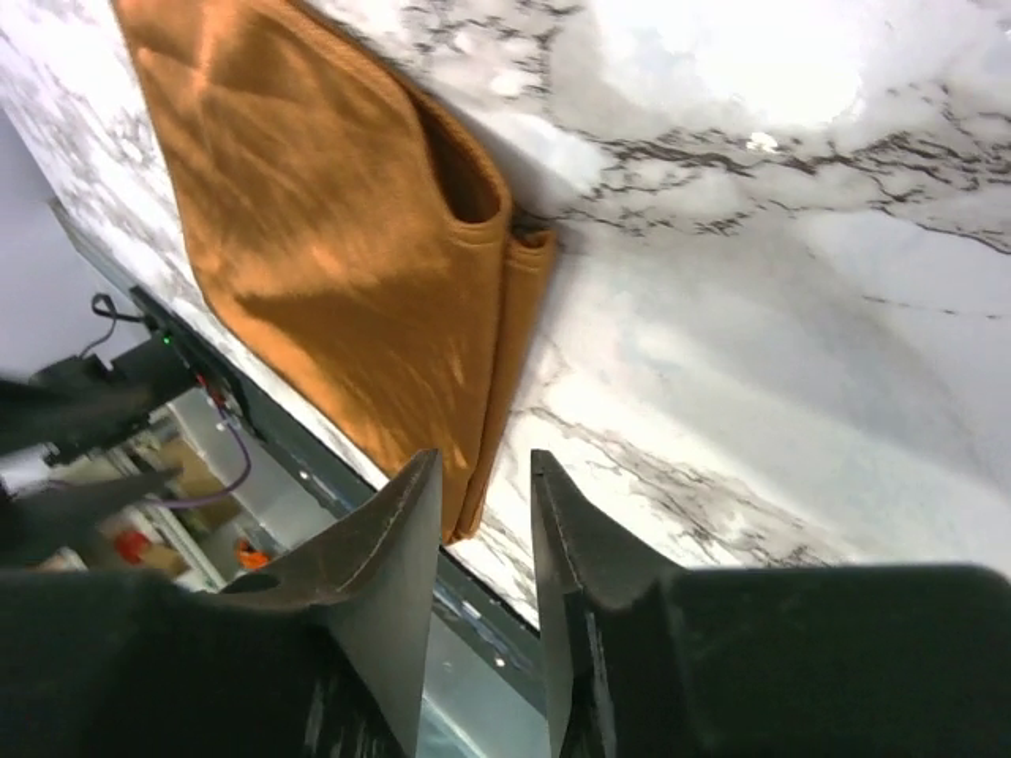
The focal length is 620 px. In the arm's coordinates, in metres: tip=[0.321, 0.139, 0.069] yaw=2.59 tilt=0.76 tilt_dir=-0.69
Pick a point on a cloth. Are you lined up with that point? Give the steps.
Cloth: pixel (353, 248)
Spot straight below the gripper: (617, 352)
Offset right in the picture ~ -0.120 m
Offset up in the picture ~ -0.013 m (measured parallel to the ground, though from here the point appears above the landing spot)
Picture right, in the arm's axes = (cos(yaw), sin(yaw)) = (cos(2.59), sin(2.59)) = (-0.852, 0.524)
Picture up, in the arm's axes = (-sin(yaw), cos(yaw)) = (-0.524, -0.852)
Move = offset right * picture right + offset up * picture up = -0.120 * (-0.852, 0.524) + (-0.013) * (-0.524, -0.852) = (0.109, -0.052) m
Goal = tip + move = (0.321, 0.139) + (0.109, -0.052) = (0.430, 0.087) m
Distance to move = sqrt(0.109**2 + (-0.052)**2) = 0.121 m
Lined up (within 0.02 m)? 0.121 >= 0.02, so no
